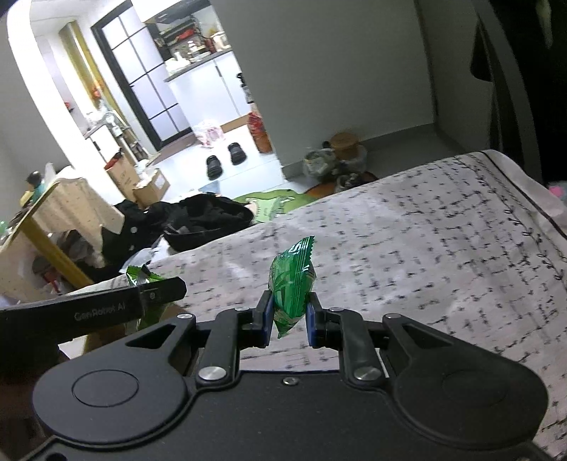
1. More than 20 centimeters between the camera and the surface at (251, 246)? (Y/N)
Y
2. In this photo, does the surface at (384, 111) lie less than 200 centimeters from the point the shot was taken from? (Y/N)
Y
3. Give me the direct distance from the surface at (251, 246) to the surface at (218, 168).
~143.2 centimeters
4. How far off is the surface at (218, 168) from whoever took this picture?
~171.2 centimeters
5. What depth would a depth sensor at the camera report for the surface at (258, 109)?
~116.3 centimeters
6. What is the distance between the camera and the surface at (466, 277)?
~24.2 centimeters
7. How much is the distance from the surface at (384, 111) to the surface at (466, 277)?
~122.1 centimeters
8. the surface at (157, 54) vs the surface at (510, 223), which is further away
the surface at (157, 54)
